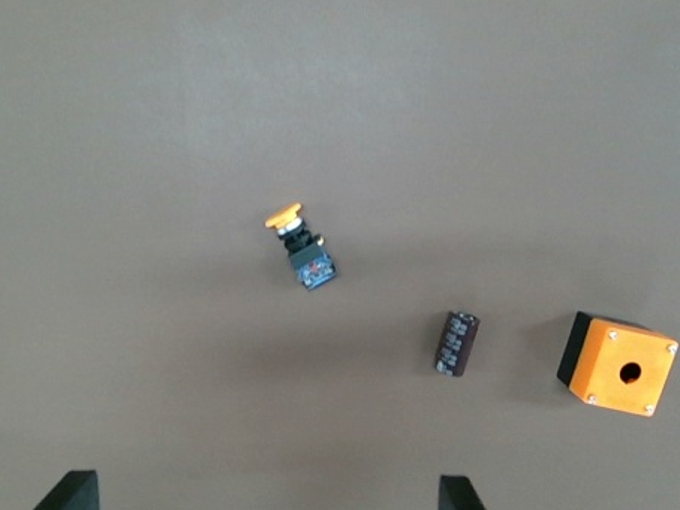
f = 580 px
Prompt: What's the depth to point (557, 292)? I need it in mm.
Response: 603 millimeters.

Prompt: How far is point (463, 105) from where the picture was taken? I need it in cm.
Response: 56.5 centimeters.

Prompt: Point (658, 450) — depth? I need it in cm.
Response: 64.0 centimeters.

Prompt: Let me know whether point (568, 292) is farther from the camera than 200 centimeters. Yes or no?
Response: No.

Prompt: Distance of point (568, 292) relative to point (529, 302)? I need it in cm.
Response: 4.1 centimeters.

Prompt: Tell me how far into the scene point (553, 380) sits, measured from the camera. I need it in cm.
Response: 61.9 centimeters.

